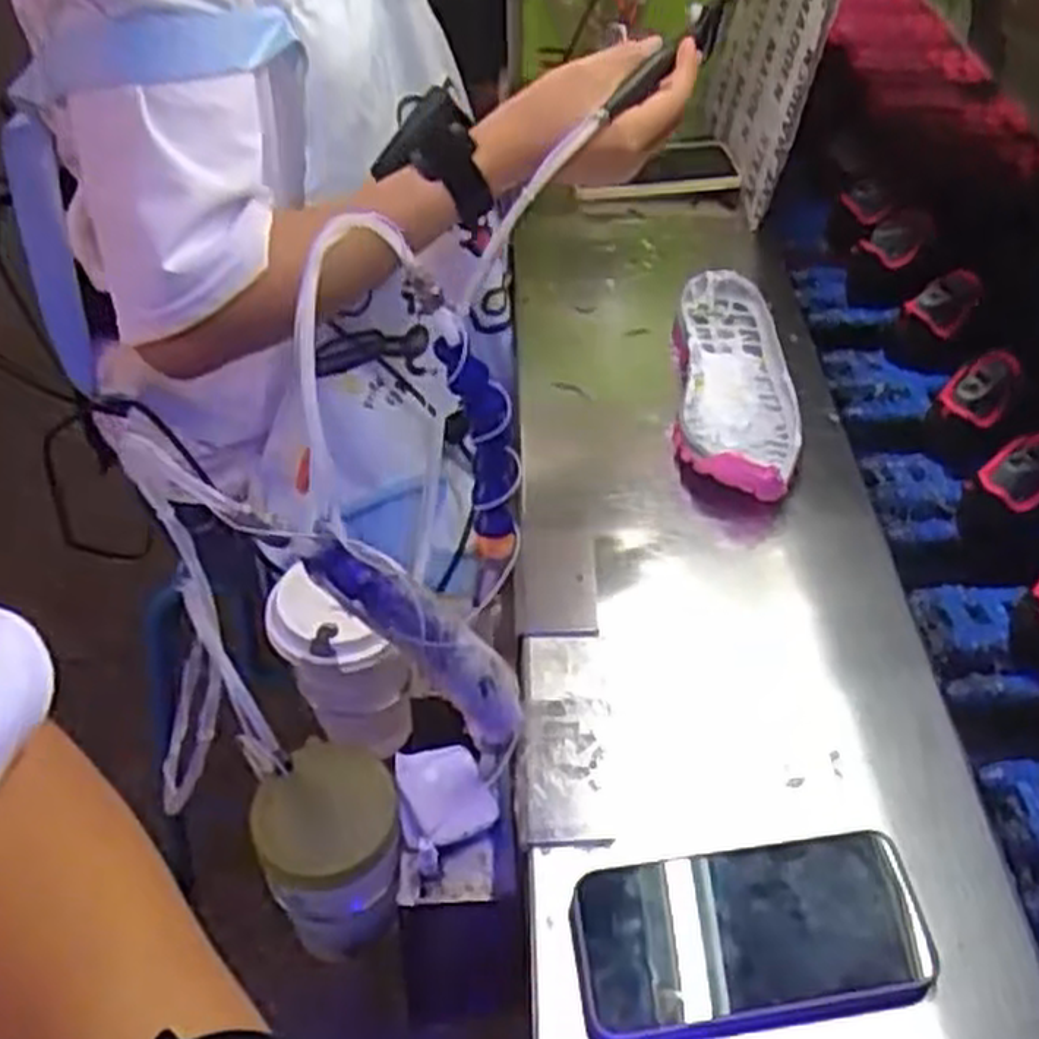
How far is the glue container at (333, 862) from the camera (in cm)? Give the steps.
Endpoints: (324, 740), (324, 960)
Actual size ≈ 12.2 cm
Size in the image = 960 − 740 = 220 px
Focal length ≈ 1050 px
Distance from the camera = focal length × actual size ÷ size in the image = 1050 × 12.2 ÷ 220 = 58.2 cm
